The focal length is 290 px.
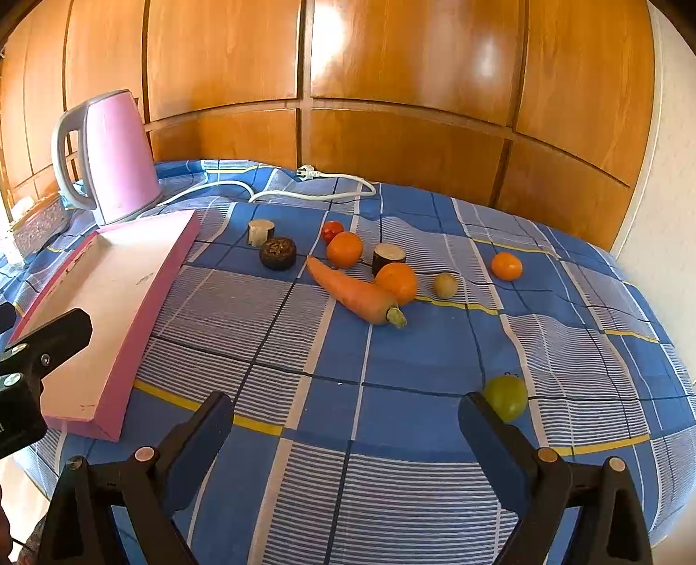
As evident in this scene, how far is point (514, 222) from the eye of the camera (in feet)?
1.489

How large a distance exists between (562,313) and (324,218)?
1.060 ft

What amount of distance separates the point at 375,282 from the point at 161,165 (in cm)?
56.9

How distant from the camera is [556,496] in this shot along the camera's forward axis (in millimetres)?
40

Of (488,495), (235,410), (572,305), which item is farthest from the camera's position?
(572,305)

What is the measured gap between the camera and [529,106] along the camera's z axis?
38.2 centimetres

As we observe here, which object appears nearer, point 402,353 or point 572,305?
point 402,353

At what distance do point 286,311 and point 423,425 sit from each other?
145 millimetres

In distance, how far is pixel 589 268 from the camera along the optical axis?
14.53 inches

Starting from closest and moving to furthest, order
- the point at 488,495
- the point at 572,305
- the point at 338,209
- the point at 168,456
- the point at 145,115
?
the point at 168,456 < the point at 488,495 < the point at 572,305 < the point at 338,209 < the point at 145,115

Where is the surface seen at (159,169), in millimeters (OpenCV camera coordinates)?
(-416, -263, 504)

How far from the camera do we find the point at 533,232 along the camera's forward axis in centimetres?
43.2

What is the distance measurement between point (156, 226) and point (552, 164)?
0.698 m

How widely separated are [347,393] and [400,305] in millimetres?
106

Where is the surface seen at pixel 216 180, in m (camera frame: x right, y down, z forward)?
(-0.265, -0.214, 0.519)

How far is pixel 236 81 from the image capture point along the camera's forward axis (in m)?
0.425

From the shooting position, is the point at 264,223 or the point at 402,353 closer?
the point at 402,353

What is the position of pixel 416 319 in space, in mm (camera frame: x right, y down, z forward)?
(60, 32, 246)

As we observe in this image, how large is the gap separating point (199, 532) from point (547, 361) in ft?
0.964

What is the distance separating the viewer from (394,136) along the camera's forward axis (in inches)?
18.58

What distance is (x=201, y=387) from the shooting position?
0.559 ft

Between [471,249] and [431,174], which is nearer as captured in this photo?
[471,249]

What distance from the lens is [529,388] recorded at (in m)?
0.181
